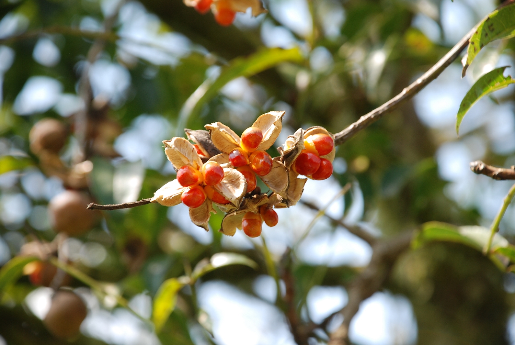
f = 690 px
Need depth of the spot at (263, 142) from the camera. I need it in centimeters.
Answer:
25.5
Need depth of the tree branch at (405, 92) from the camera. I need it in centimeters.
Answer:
24.9
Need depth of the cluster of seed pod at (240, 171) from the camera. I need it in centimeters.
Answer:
24.7
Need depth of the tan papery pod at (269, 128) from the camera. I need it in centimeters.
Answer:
25.8
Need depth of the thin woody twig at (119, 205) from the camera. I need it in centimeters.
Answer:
22.1
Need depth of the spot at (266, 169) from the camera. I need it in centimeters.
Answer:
24.6
